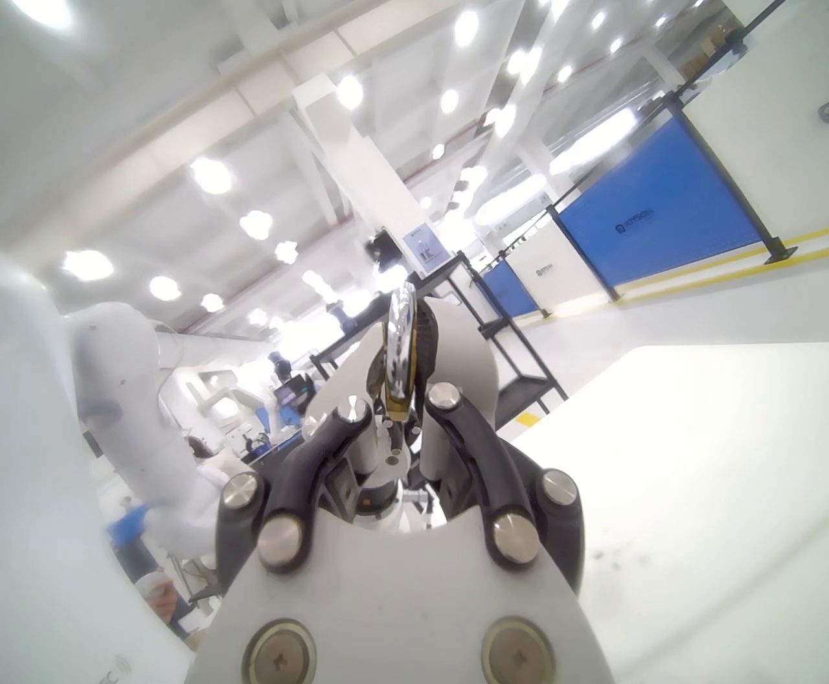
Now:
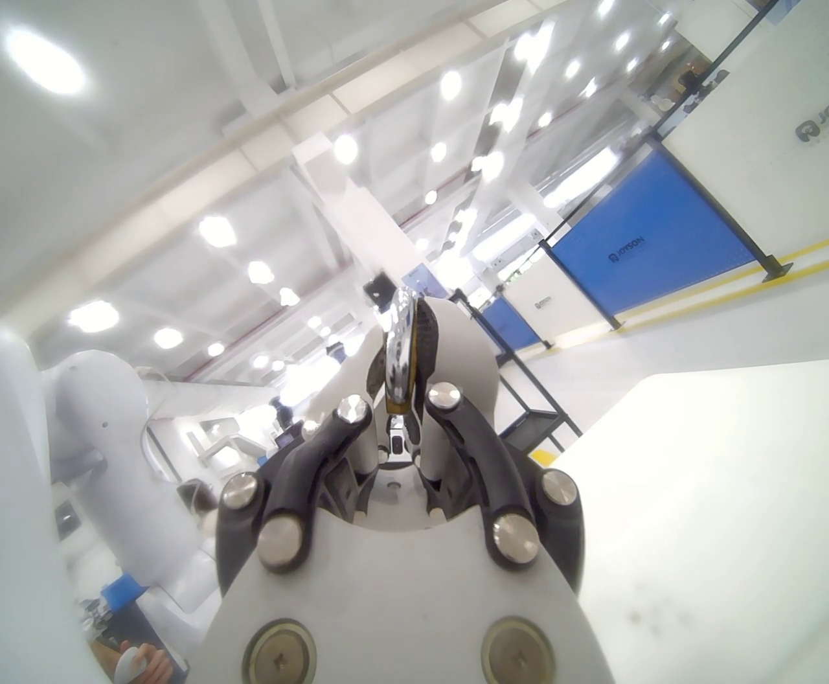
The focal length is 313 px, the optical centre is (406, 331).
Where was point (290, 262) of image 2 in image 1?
[288, 214]
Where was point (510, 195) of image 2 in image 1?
[521, 153]
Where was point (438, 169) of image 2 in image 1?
[448, 120]
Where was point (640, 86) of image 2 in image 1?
[668, 45]
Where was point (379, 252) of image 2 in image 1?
[381, 209]
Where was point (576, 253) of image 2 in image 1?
[582, 221]
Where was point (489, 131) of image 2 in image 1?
[504, 82]
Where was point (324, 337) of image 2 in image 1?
[322, 294]
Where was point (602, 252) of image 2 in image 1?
[609, 222]
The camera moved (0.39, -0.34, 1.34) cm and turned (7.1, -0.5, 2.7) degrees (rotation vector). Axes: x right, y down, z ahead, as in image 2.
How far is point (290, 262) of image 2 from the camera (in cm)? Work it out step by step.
In image 1: (288, 214)
Lens distortion: small
With the camera's turn undone = (288, 214) rotated by (-7.1, 0.5, -2.7) degrees = (291, 262)
Disparity in x = 291 - 290 = 1 px, too small to triangulate
Depth by eye: about 396.6 cm
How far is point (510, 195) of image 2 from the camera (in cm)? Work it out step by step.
In image 1: (521, 153)
Lens distortion: small
With the camera's turn undone = (521, 153) rotated by (-7.1, 0.5, -2.7) degrees = (510, 196)
Disparity in y = 196 - 195 = 1 px, too small to triangulate
Depth by eye: about 517.5 cm
